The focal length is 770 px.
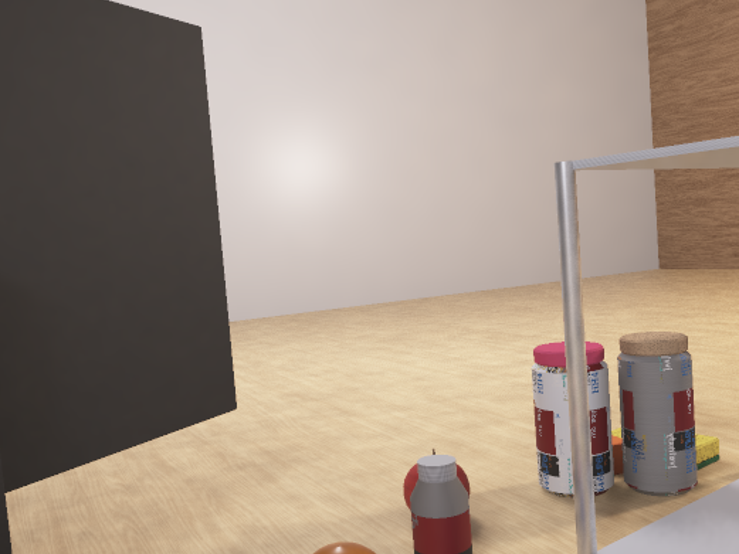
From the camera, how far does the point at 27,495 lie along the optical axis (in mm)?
903

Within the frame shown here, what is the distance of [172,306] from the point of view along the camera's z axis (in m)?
0.65

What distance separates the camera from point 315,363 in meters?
1.69

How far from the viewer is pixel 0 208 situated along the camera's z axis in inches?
20.35

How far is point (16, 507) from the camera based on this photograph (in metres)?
0.86

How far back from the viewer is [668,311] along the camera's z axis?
6.846 ft

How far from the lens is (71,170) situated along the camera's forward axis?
1.858ft

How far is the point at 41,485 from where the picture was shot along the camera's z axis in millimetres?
938

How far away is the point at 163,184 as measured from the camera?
644 millimetres
